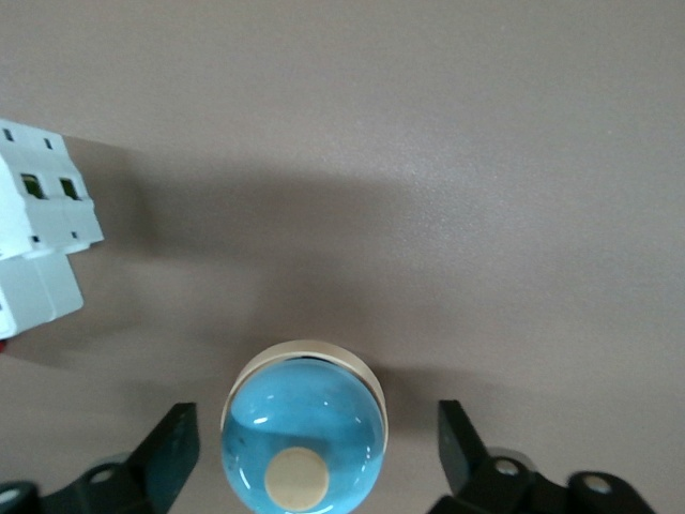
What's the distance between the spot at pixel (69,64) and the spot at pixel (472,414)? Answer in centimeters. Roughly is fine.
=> It's about 20 centimeters.
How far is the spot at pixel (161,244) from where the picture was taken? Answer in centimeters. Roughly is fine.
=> About 16 centimeters.
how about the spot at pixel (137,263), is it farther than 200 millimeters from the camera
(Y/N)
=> N
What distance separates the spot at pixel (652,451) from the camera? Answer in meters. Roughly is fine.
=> Close to 0.17 meters.
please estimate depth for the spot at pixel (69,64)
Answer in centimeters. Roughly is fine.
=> Depth: 15 centimeters.
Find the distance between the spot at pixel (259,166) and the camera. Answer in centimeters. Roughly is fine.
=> Estimated at 16 centimeters.
